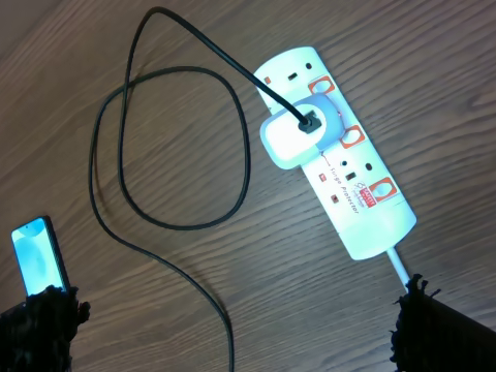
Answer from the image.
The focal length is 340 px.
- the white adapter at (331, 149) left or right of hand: Right
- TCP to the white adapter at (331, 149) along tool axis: 22.0 centimetres
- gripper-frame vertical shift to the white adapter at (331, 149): 2.7 centimetres down
